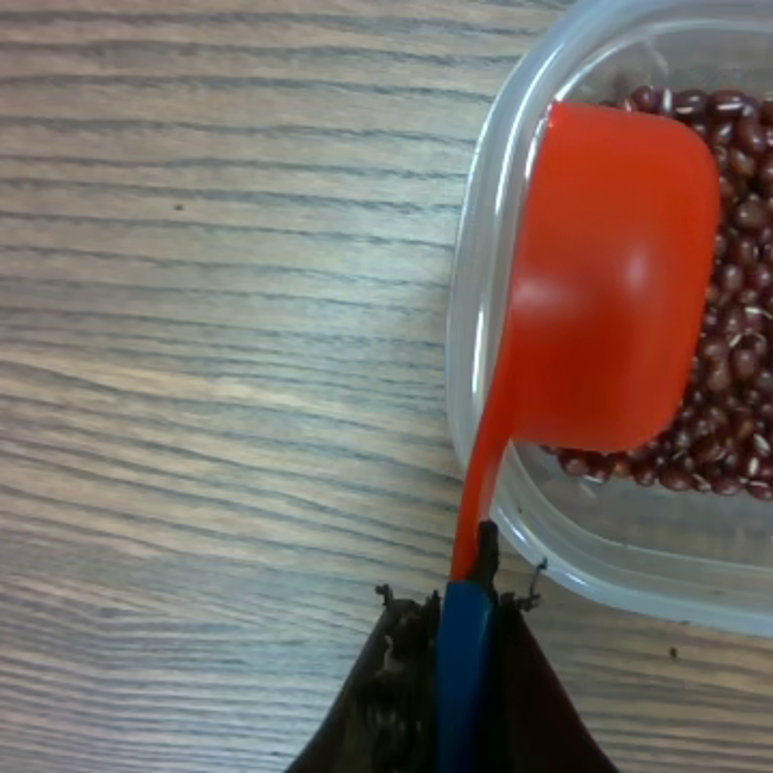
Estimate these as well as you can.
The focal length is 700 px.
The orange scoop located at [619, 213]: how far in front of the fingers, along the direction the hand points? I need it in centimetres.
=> about 3.8cm
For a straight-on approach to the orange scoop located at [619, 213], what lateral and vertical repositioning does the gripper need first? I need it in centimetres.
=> 2.3cm to the right / 5.0cm up
